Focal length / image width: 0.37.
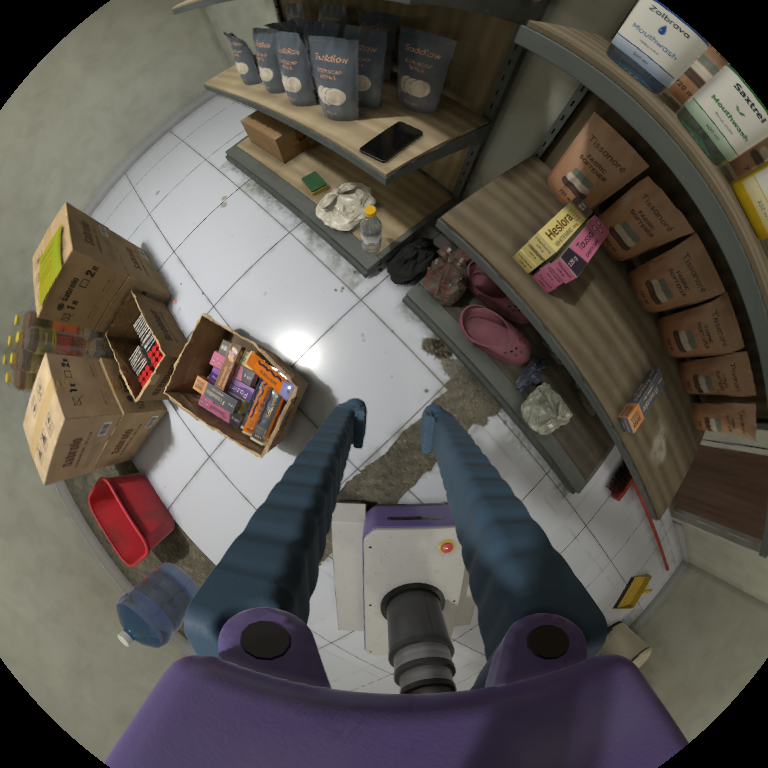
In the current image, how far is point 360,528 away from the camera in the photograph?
30.85 inches

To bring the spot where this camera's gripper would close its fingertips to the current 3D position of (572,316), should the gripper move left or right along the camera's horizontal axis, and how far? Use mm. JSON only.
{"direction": "right", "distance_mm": 369}

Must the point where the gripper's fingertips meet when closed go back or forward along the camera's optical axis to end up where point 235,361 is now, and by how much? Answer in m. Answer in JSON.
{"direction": "forward", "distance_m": 0.473}

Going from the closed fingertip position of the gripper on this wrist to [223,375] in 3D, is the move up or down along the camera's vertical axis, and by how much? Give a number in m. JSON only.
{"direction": "up", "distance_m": 0.069}

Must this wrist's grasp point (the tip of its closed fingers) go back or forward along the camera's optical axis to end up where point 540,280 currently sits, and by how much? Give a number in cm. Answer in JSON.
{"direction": "forward", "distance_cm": 16.0}

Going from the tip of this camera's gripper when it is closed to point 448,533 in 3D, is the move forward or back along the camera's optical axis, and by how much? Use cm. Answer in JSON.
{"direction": "forward", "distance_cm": 38.2}

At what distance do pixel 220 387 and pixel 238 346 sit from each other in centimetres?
13.8

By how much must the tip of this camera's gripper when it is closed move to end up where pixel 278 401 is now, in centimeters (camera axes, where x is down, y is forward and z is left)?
(0.6, 45.9, 30.6)

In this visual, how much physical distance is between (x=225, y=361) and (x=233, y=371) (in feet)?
0.13

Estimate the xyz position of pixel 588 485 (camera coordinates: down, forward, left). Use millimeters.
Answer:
(431, 935, -868)

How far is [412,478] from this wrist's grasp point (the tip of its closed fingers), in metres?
0.69

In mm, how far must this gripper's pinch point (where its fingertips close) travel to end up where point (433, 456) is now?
675

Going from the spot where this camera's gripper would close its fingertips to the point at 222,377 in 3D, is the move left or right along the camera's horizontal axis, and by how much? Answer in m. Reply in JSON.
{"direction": "left", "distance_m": 0.501}

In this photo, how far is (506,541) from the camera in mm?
76

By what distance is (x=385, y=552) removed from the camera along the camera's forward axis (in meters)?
0.68

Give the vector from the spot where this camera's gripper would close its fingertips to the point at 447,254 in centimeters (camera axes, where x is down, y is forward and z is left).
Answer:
(-38.4, 38.4, -15.7)

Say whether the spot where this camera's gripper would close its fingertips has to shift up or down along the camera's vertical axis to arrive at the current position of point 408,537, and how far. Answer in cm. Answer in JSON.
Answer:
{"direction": "down", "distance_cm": 36.5}

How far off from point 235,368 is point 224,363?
0.04 metres

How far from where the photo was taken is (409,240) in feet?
3.00

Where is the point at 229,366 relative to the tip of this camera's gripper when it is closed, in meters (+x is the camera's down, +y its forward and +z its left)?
(-0.096, 0.470, 0.476)
